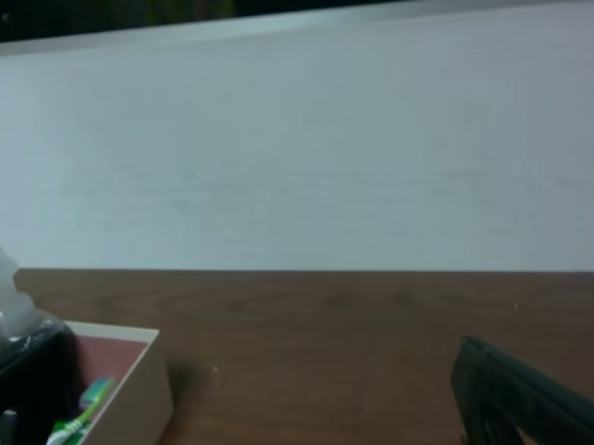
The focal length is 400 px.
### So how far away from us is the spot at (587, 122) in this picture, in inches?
Depth: 21.8 in.

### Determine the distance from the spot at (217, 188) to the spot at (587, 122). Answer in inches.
Close to 19.8 in.

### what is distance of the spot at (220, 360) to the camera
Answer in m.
Somewhere near 0.447 m.

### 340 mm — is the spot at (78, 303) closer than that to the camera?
Nope

